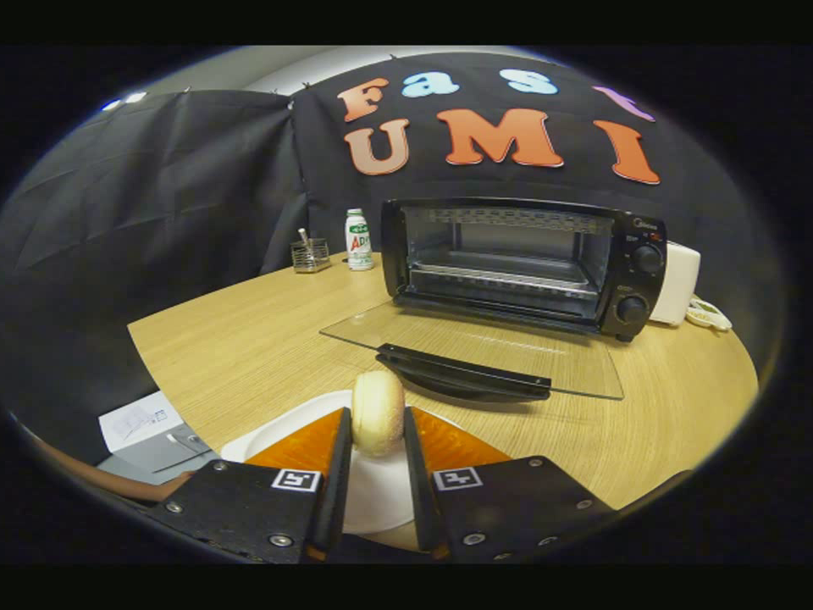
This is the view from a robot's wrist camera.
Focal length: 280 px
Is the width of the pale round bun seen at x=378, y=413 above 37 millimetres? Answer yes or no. No.
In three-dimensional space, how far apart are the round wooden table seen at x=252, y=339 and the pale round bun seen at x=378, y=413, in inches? approx 13.6 inches
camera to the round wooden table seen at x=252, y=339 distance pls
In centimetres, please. Its depth is about 40.9 centimetres.
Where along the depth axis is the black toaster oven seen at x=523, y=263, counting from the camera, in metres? Estimated at 0.392 metres.
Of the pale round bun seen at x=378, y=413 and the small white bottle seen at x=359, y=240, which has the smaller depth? The nearer one is the pale round bun.
